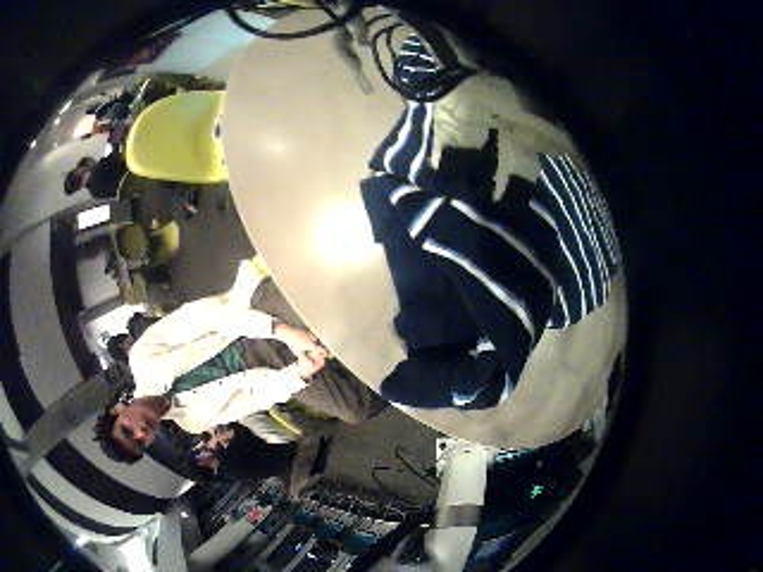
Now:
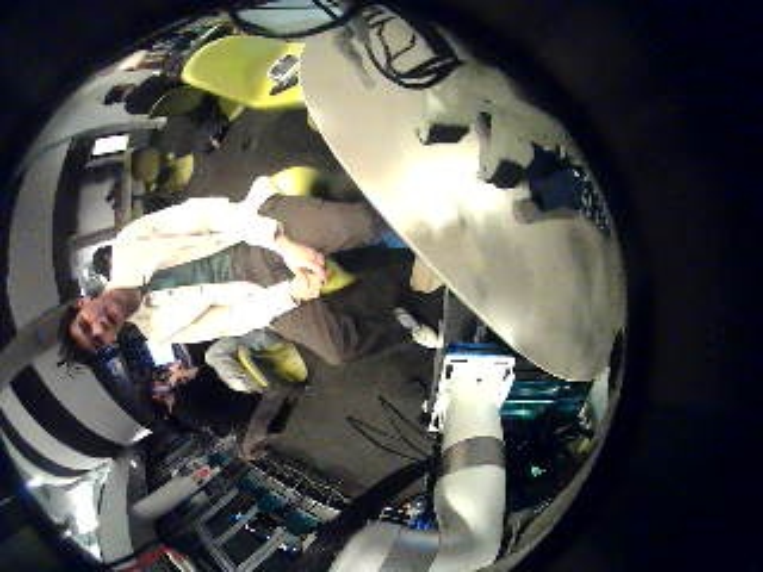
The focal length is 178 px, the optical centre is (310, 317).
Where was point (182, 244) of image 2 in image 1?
[191, 350]
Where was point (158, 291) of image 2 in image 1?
[183, 393]
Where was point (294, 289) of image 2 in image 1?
[302, 370]
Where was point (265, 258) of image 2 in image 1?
[270, 345]
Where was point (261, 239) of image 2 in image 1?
[260, 331]
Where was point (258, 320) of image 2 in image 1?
[279, 396]
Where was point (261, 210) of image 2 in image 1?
[253, 303]
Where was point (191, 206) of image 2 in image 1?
[189, 312]
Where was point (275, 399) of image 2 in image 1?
[311, 444]
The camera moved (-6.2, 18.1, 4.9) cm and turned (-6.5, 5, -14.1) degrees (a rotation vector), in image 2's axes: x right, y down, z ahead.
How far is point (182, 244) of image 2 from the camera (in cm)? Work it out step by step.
Same point in image 1: (191, 350)
Lens distortion: too large to triangulate
Depth ≈ 44.2 cm
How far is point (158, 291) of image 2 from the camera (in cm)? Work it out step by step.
Same point in image 1: (183, 393)
Lens distortion: too large to triangulate
Depth ≈ 45.4 cm
